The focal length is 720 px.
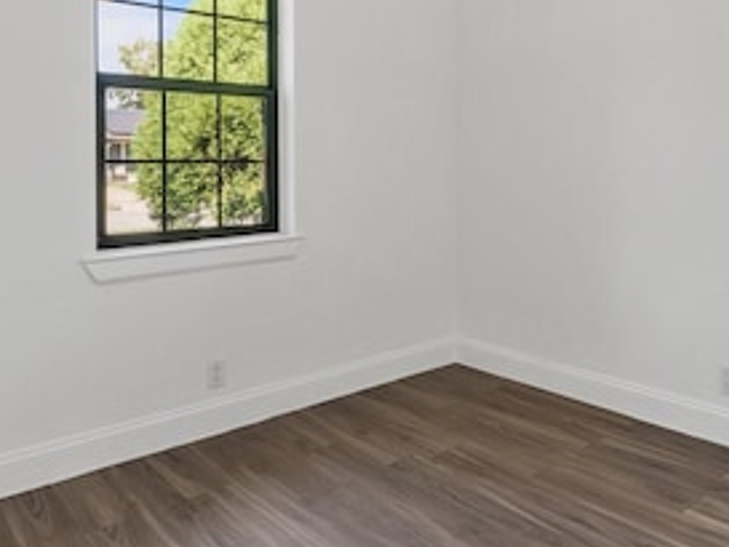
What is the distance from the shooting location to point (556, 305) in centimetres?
369

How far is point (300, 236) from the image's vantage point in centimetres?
369

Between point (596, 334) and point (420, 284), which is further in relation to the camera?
point (420, 284)

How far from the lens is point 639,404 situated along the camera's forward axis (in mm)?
3299

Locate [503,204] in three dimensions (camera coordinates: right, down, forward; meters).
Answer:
(0.79, -0.39, 3.94)

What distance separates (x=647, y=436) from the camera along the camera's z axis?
313cm

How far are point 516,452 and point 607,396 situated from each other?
66 cm

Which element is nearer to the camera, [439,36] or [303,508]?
[303,508]

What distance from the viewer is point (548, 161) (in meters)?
3.62

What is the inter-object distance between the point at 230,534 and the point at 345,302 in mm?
1451

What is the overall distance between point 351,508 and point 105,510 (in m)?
0.87

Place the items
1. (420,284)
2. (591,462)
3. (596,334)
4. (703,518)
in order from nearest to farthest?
(703,518), (591,462), (596,334), (420,284)

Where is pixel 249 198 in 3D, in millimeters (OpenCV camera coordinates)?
(-528, -387, 3665)

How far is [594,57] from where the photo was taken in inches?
129

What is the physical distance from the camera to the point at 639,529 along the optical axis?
2.42 meters

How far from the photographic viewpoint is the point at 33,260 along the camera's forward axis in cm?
304

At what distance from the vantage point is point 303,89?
359cm

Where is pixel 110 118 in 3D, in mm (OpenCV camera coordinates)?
(-1038, -677, 3226)

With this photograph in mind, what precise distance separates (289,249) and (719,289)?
202cm

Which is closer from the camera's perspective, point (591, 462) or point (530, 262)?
point (591, 462)

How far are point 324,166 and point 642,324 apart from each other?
5.76 feet

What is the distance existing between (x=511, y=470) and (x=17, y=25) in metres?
2.54

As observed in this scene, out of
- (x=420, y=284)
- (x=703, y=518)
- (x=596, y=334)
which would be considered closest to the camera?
(x=703, y=518)
